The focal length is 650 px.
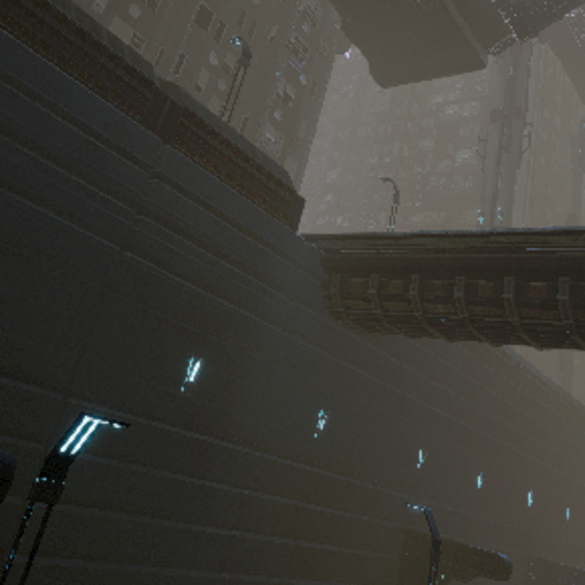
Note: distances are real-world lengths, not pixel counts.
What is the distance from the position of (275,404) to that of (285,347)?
1.55 meters

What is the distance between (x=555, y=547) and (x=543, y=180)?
41.8 m

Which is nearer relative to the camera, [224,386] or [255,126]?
[224,386]

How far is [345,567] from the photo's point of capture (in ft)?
71.3

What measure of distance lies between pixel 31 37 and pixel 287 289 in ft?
31.6

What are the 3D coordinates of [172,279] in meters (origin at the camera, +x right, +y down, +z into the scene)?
(-2.85, -0.42, 15.80)

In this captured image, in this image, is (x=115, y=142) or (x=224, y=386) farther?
(x=224, y=386)

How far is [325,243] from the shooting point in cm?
2020

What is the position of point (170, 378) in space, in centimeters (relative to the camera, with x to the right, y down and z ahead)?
(-288, 188, 1623)

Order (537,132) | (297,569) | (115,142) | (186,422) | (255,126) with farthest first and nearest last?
(537,132) > (255,126) > (297,569) > (186,422) > (115,142)

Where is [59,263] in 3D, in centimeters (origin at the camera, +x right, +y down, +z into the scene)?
(-478, -69, 1360)

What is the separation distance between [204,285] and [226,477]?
480cm

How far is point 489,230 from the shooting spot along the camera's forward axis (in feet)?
53.0

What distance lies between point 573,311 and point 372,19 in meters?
20.0

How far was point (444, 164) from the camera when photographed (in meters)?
68.4

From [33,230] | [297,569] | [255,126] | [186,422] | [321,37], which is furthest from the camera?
[321,37]

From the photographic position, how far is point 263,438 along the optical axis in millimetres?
18879

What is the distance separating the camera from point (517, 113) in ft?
138

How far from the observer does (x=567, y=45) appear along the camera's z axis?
47945mm

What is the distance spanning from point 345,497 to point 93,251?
39.0 ft

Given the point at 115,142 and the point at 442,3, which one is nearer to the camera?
the point at 115,142

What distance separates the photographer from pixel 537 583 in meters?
32.6

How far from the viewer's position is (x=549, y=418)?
119 feet
